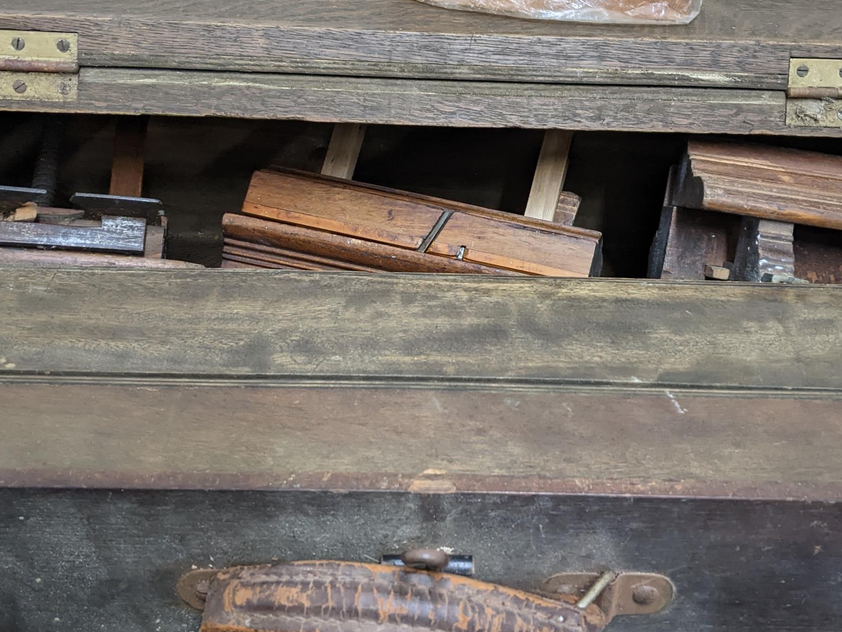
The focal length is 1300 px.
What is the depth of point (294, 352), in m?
0.651
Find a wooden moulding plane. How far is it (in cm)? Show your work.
Position in the image: (405, 223)
Opposite edges: (223, 217), (600, 236)
Size in the image = √((600 − 223)² + (236 − 217)²) = 377 px
Physical size ≈ 25.0 cm
Distance = focal length × physical size ÷ size in the image = 1300 × 25.0 ÷ 377 = 86.2 cm
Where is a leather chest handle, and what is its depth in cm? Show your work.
Position in the image: (400, 615)
Opposite edges: (205, 595), (599, 630)
Size in the image = √((599 − 205)² + (630 − 595)²) = 396 px
Physical size ≈ 17.8 cm
Distance = focal length × physical size ÷ size in the image = 1300 × 17.8 ÷ 396 = 58.4 cm
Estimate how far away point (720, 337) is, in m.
0.670
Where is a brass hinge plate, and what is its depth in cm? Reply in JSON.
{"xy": [16, 51], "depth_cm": 78.0}
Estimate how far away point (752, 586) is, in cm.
61.8
